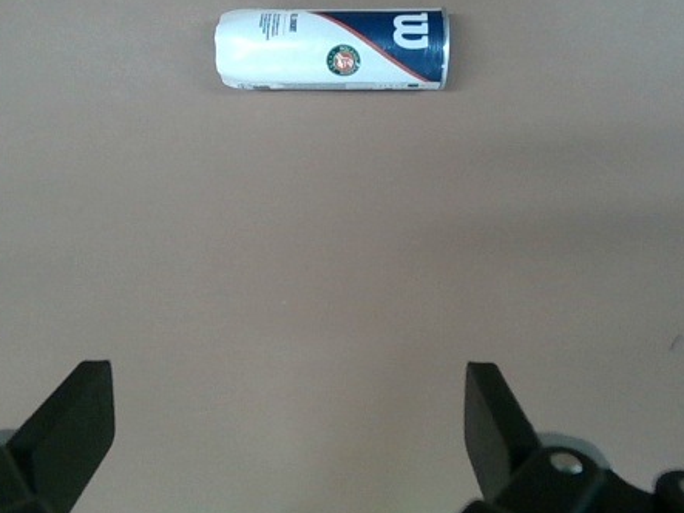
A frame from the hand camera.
the can @ <269, 48> offset from the fingertips along pointing direction - 38.3cm
the can @ <269, 48> lateral side relative to the gripper - left
the can @ <269, 48> vertical alignment error from the gripper's centerline, hand camera - up 13.8cm
